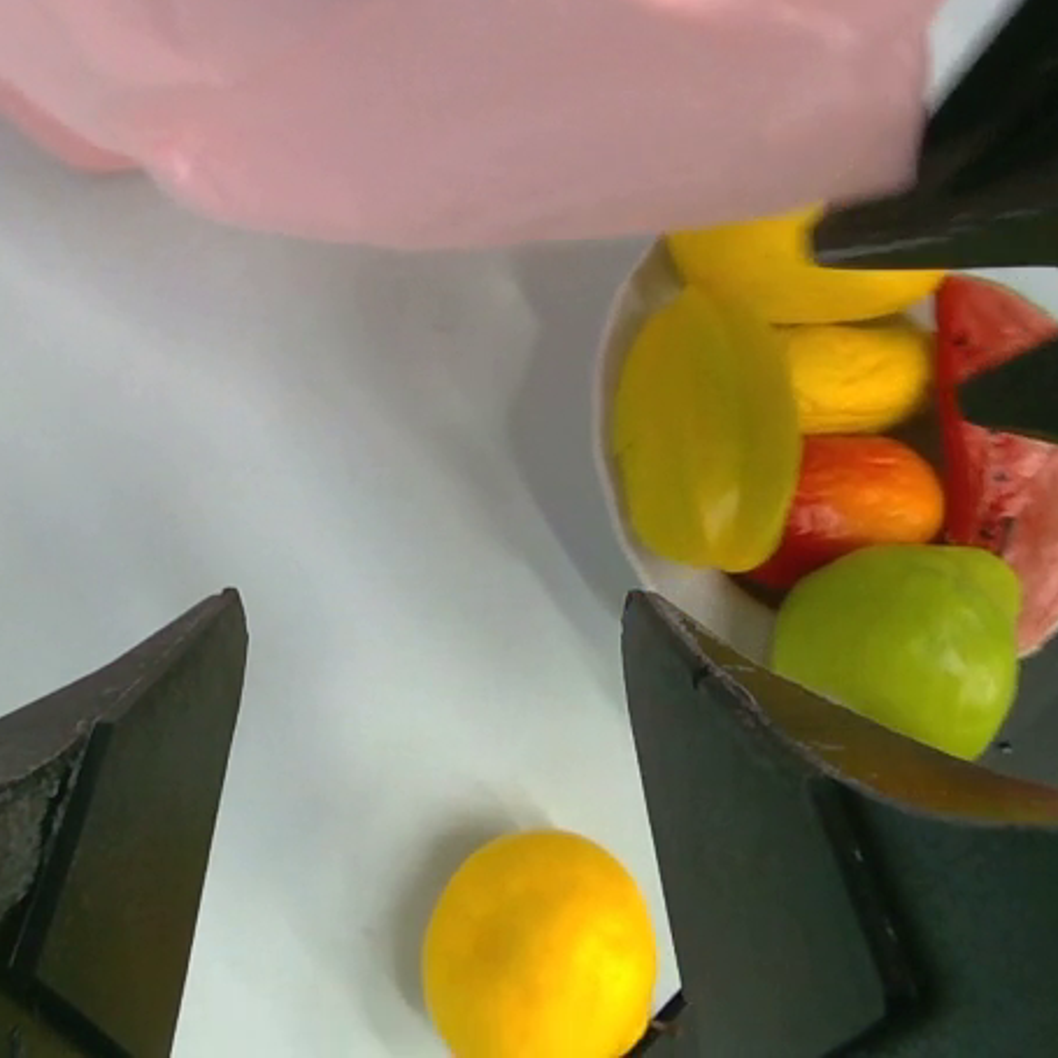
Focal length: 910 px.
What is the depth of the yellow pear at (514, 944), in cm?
28.1
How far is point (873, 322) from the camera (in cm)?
34.0
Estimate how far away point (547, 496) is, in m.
0.35
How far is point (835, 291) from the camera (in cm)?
31.2
